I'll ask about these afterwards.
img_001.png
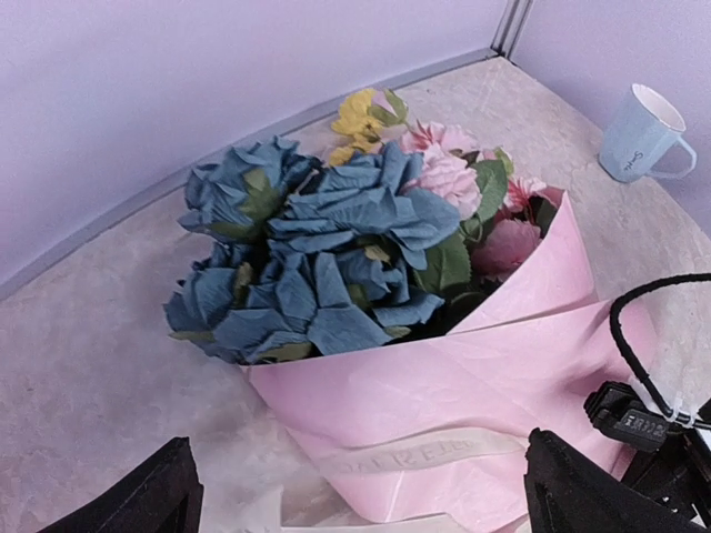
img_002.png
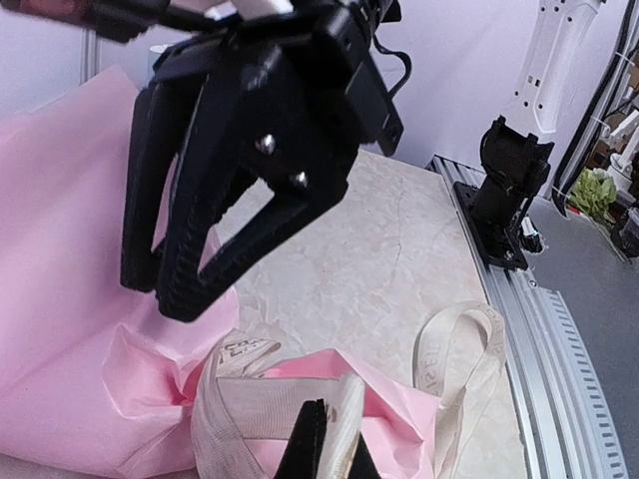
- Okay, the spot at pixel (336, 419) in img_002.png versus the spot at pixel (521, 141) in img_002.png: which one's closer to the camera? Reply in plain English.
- The spot at pixel (336, 419) in img_002.png is nearer the lens.
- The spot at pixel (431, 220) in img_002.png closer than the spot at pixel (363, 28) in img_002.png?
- No
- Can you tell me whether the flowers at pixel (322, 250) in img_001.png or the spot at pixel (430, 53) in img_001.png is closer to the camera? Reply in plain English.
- The flowers at pixel (322, 250) in img_001.png is in front.
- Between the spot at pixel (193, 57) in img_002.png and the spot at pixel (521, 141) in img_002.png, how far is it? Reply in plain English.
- About 39.0 cm, straight-line.
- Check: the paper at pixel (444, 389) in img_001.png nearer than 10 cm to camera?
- No
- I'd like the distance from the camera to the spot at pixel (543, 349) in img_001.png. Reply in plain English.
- About 21.3 cm from the camera.
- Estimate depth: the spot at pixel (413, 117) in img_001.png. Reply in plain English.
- It's about 42.3 cm away.
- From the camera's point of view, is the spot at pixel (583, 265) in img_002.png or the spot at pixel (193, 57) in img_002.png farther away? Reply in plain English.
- The spot at pixel (583, 265) in img_002.png lies farther out.
